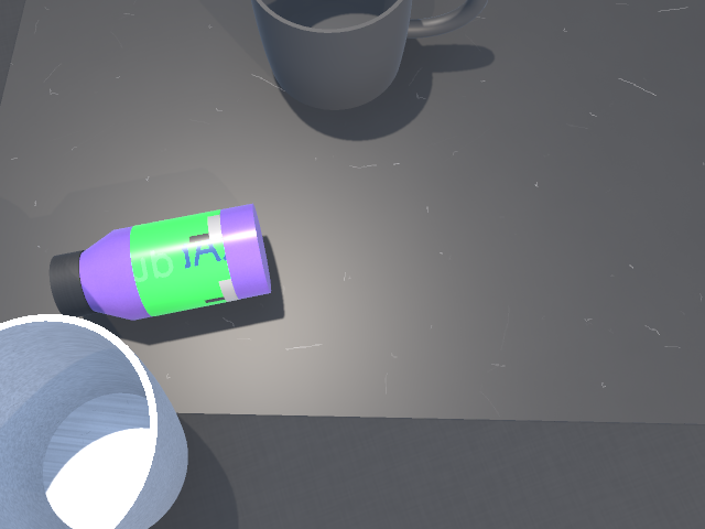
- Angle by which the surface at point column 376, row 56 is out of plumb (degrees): 2°
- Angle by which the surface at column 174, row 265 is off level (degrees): 23°
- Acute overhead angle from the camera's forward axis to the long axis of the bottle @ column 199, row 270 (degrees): 80°
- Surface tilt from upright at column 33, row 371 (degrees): 7°
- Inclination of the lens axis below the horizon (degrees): 69°
